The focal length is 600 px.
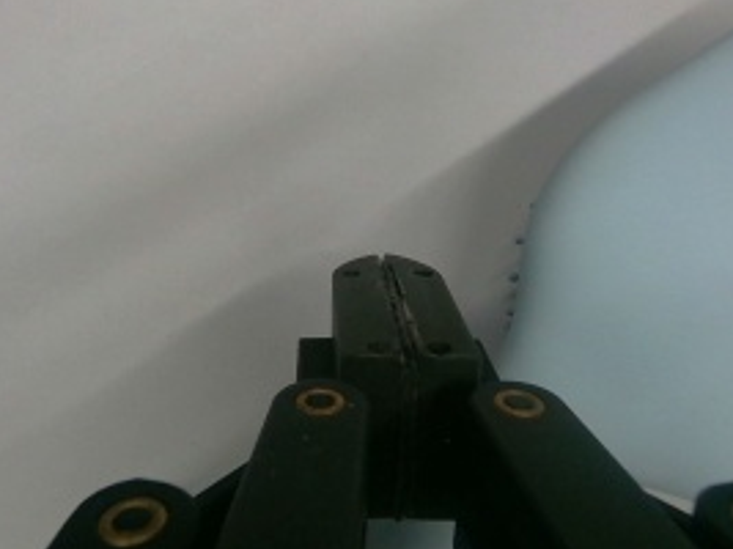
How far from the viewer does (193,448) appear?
0.414 ft

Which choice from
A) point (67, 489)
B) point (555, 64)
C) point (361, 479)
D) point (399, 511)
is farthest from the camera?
point (555, 64)

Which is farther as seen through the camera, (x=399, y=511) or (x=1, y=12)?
(x=1, y=12)

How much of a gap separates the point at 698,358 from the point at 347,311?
5.7cm

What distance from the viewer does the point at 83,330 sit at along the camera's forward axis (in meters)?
0.133

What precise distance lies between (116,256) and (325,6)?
83mm

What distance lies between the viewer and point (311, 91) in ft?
0.486

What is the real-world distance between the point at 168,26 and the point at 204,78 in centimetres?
1.9

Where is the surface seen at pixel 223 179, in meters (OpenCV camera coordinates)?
(-0.035, -0.023, 0.142)

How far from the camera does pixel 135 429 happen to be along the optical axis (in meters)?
0.127

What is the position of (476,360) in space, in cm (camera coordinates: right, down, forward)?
(1.5, 1.2, 8.1)

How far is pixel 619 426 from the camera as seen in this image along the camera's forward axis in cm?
10.1

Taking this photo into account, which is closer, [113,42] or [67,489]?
[67,489]

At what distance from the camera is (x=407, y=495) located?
0.082 metres

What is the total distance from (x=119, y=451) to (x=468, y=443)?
0.278 ft

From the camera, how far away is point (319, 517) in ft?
0.180

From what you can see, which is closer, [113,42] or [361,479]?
[361,479]

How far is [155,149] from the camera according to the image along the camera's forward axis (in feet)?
0.474

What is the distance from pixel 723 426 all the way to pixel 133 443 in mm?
112

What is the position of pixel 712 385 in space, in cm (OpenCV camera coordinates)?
(5.5, 1.8, 9.9)

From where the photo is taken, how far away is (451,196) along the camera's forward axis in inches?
5.53

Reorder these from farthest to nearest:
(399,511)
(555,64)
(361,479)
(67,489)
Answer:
(555,64)
(67,489)
(399,511)
(361,479)
